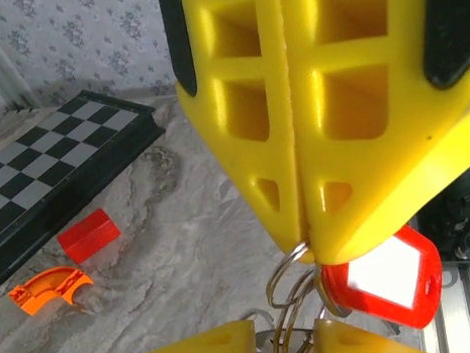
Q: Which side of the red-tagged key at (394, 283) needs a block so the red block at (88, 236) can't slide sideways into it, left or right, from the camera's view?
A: Left.
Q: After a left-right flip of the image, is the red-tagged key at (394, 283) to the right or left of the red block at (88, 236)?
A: Left.
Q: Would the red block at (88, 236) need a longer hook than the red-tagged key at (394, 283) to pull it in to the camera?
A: Yes.
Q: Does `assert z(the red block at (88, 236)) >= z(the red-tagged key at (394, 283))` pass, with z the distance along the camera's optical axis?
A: Yes.
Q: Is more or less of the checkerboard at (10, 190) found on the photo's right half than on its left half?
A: Less.
